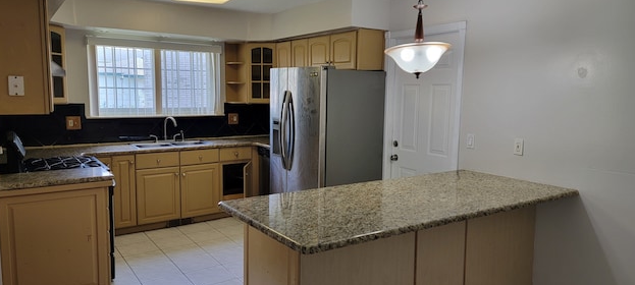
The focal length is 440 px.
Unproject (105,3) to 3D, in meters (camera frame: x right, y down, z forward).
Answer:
(-1.96, -1.28, 4.09)

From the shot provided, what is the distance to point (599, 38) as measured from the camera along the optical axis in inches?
97.0

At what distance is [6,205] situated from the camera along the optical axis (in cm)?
251

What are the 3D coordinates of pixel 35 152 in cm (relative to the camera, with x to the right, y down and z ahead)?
(-256, 9, 401)

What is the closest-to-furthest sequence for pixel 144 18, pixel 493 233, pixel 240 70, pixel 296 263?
pixel 296 263, pixel 493 233, pixel 144 18, pixel 240 70

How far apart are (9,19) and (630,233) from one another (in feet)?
11.7

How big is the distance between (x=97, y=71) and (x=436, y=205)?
12.3 ft

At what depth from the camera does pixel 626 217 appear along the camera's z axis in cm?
241

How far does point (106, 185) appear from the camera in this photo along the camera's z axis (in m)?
2.81

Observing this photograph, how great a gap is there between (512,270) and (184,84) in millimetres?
3825

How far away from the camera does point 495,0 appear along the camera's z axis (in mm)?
2954

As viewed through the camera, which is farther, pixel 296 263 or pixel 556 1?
pixel 556 1

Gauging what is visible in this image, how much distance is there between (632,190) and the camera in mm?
2373

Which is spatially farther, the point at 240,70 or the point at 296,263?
the point at 240,70

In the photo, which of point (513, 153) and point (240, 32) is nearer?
point (513, 153)

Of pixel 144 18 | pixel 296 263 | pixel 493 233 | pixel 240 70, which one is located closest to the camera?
pixel 296 263

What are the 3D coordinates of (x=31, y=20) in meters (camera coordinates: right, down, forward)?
(-1.58, -0.67, 2.45)

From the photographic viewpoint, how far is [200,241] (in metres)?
4.06

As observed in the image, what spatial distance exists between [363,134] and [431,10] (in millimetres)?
1178

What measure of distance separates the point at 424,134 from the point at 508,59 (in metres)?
0.93

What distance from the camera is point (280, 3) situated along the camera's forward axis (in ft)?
14.1

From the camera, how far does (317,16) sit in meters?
4.16

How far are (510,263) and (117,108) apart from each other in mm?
3944
